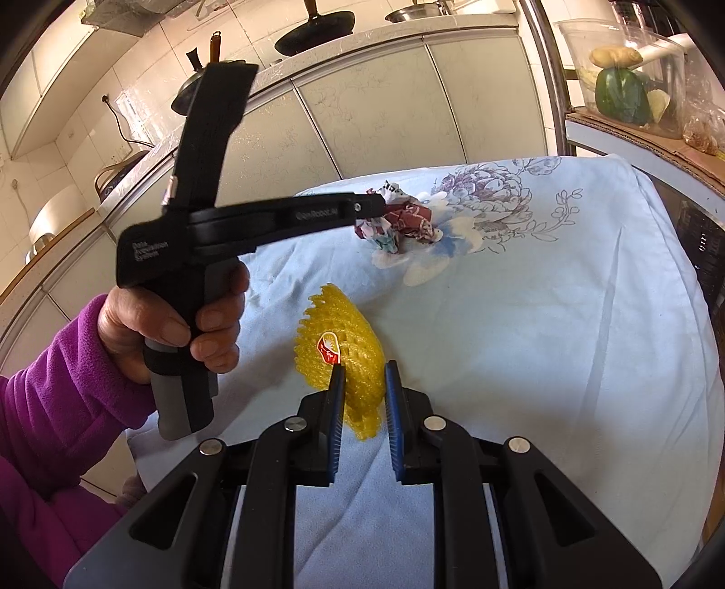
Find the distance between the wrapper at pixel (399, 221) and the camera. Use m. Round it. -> 0.21
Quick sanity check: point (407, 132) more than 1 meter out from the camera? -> no
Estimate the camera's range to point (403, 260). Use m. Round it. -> 0.23
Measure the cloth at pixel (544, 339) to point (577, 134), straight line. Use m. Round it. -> 0.39
